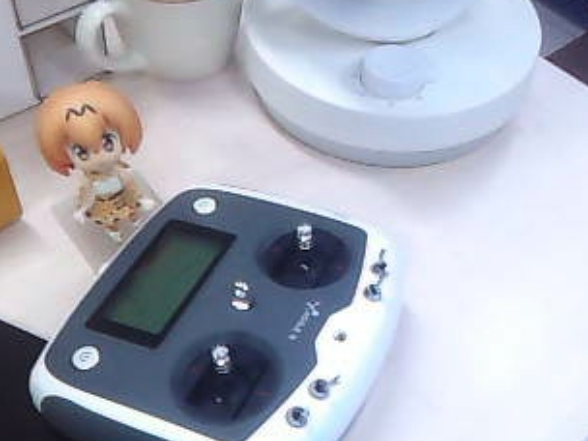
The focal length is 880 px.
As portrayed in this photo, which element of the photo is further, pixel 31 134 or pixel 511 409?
pixel 31 134

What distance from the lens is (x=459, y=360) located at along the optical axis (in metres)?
0.49

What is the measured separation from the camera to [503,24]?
2.042 ft

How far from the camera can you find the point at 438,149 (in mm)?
582

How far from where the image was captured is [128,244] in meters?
0.49

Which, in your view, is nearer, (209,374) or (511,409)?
(209,374)

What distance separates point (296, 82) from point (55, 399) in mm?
263

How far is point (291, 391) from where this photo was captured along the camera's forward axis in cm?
40.4

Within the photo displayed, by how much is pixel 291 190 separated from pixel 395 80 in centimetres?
9.6

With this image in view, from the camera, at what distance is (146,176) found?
581mm

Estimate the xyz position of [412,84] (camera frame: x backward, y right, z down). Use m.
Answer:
(-0.566, 0.075, -0.086)

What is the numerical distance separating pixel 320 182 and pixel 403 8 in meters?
0.13

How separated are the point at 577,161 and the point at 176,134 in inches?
10.79

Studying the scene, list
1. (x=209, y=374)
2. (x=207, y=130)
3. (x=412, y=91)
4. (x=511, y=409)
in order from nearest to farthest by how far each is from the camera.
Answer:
(x=209, y=374), (x=511, y=409), (x=412, y=91), (x=207, y=130)

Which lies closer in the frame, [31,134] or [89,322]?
[89,322]

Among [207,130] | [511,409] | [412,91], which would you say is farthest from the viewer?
[207,130]

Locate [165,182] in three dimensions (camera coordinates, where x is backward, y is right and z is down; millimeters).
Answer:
(-578, -83, -24)

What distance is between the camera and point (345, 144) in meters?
0.58

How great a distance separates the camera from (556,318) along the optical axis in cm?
51.0

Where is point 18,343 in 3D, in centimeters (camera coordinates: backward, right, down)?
(-48.6, -15.2, 6.8)

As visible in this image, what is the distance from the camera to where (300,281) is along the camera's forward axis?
1.487 ft

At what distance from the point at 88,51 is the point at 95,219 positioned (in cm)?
13.9

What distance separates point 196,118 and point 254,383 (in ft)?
0.87
